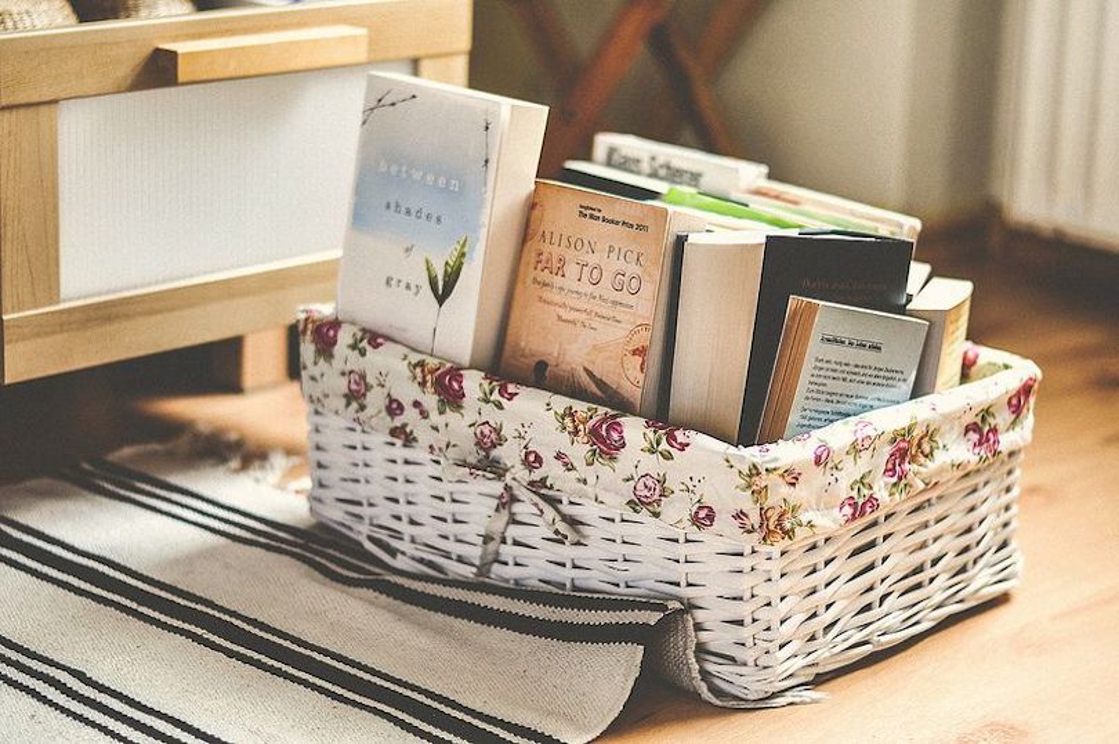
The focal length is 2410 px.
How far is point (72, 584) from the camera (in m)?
1.694
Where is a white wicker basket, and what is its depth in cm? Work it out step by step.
Position in the image: (695, 567)
Edges: (314, 506), (1010, 584)
Size in pixels = sqrt((1010 - 314)^2 + (584 - 506)^2) = 700 px
Actual size ≈ 47.3 cm
Distance from the camera = focal length * actual size / size in pixels = 2410 * 47.3 / 700 = 162.8 cm
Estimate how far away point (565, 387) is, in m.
1.640
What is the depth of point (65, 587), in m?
1.689
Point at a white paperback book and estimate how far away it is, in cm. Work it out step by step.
Position in the image: (438, 215)
Edges: (424, 350), (452, 87)
Size in pixels = sqrt((452 - 424)^2 + (350 - 87)^2) = 264 px
Actual size ≈ 18.5 cm
Distance from the camera = focal length * actual size / size in pixels = 2410 * 18.5 / 264 = 168.9 cm
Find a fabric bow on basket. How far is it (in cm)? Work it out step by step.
Position in the image: (506, 508)
Edges: (445, 463), (575, 544)
Size in pixels = sqrt((575 - 445)^2 + (544 - 463)^2) = 153 px
Actual size ≈ 10.4 cm
Distance from the camera = focal length * actual size / size in pixels = 2410 * 10.4 / 153 = 163.8 cm
